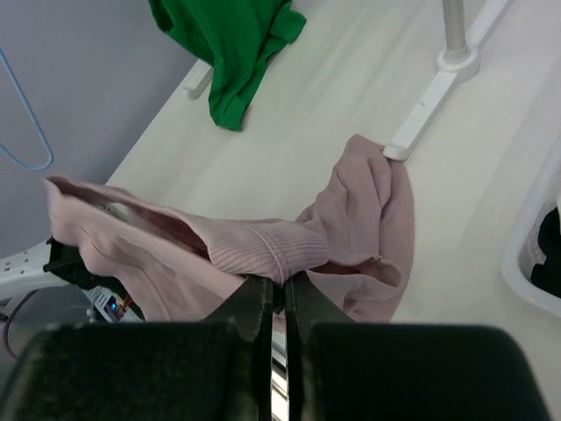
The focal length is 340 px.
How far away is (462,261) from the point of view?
40.2cm

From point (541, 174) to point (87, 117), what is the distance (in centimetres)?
82.4

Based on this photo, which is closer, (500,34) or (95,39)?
(500,34)

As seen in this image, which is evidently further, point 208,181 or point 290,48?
point 290,48

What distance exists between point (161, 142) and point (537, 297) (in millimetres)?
724

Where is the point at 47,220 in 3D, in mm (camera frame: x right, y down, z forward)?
(-542, 14, 779)

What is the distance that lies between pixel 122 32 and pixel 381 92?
22.69 inches

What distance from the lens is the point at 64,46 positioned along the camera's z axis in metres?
0.671

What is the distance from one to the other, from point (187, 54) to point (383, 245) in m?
0.721

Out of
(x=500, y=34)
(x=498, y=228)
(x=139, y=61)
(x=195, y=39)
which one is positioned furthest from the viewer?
(x=139, y=61)

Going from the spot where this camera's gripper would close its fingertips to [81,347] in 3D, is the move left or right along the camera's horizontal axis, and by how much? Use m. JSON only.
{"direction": "left", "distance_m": 0.018}

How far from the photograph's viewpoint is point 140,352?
33mm

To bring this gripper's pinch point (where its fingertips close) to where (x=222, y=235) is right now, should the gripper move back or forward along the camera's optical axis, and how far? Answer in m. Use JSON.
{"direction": "back", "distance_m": 0.026}

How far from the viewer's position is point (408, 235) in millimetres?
443

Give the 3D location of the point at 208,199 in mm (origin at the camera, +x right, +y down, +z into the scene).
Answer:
(-138, -27, 627)

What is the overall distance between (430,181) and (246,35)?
18.14 inches

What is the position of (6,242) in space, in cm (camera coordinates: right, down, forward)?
(-60.1, 6.1, 73.4)

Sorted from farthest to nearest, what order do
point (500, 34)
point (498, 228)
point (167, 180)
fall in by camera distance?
1. point (167, 180)
2. point (500, 34)
3. point (498, 228)

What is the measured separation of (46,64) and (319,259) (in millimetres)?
777

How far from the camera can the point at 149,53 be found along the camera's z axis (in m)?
0.798

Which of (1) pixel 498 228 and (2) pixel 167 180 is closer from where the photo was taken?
(1) pixel 498 228

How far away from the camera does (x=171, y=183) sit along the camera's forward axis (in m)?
0.692

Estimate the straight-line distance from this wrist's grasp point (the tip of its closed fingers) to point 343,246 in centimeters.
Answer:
29.3

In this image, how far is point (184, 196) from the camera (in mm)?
660

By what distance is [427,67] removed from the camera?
0.538m

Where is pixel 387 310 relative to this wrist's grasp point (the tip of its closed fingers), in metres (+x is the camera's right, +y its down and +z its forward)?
(0.126, 0.095, 0.261)

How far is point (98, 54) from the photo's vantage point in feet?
2.365
